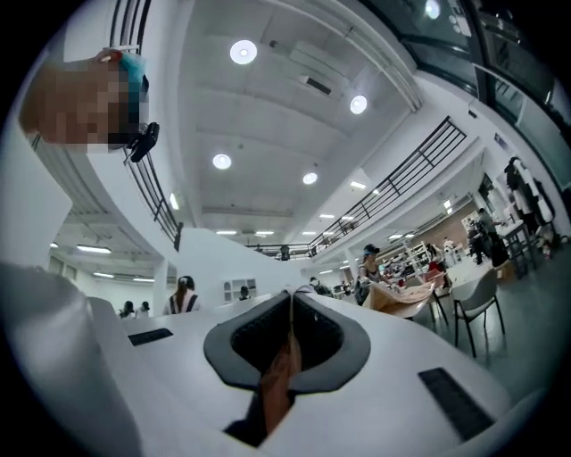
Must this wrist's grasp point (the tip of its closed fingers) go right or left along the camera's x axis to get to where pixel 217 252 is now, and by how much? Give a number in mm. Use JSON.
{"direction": "left", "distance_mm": 2254}

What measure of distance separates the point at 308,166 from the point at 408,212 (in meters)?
4.166

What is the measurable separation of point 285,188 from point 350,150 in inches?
131.43

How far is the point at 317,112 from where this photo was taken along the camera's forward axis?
352.2cm

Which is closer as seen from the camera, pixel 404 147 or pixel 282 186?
pixel 404 147

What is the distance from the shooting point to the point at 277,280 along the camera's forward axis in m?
4.180

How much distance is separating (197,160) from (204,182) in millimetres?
1102

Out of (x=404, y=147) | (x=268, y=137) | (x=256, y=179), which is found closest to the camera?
(x=404, y=147)

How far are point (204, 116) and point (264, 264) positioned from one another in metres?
5.078

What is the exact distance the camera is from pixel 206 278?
318.4 cm

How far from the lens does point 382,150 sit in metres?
3.687

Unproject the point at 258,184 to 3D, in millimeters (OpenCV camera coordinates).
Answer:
(-1551, -1987, 5822)

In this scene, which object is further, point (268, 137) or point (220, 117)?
point (268, 137)

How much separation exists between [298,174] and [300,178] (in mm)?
277

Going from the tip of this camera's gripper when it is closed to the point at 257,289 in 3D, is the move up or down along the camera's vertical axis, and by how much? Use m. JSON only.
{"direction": "down", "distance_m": 1.757}

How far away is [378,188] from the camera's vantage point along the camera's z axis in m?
4.080

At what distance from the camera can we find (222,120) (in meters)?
3.227

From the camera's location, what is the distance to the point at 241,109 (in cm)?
310.0

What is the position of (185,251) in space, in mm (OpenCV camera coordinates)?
(-3162, 677, 3322)

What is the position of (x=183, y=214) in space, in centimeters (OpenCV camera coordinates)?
(-496.5, -61.8, 512.8)

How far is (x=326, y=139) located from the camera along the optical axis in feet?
14.758

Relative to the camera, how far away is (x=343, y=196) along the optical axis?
707.5cm

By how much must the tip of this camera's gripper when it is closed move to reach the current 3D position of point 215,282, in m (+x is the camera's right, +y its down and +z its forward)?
(-2.101, 1.430, 3.136)

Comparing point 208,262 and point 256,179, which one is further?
point 256,179

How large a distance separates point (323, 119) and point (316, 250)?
602.0 cm

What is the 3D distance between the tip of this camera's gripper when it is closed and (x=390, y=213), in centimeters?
453.7

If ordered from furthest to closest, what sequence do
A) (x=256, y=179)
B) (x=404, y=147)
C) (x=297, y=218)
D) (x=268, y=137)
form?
(x=297, y=218) → (x=256, y=179) → (x=268, y=137) → (x=404, y=147)
